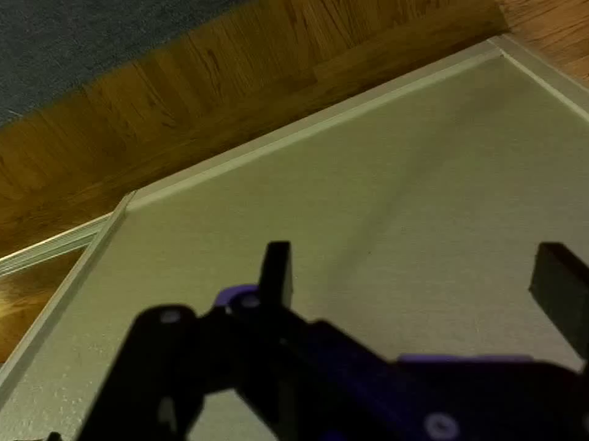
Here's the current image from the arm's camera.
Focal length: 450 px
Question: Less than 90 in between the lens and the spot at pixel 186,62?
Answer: yep

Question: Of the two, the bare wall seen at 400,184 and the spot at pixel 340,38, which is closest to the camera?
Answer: bare wall seen at 400,184

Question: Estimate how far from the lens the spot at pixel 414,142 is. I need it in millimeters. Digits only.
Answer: 1013

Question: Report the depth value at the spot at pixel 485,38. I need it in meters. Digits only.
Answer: 1.227

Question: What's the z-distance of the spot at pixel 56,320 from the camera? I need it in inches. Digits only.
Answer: 44.3

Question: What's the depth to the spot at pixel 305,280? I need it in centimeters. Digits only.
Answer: 79.8

